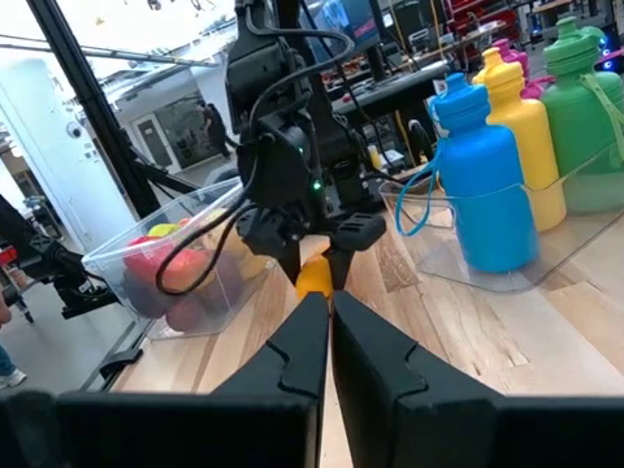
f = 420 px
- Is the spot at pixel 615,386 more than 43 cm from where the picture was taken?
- Nope
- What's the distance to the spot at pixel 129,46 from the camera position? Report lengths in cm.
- Maybe 468.2 cm.
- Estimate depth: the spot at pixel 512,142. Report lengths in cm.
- That's 38.7 cm.
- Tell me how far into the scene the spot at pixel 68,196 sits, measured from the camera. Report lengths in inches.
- 149.9 in or so.
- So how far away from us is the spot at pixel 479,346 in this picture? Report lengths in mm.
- It's about 351 mm away.
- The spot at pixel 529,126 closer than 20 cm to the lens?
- Nope
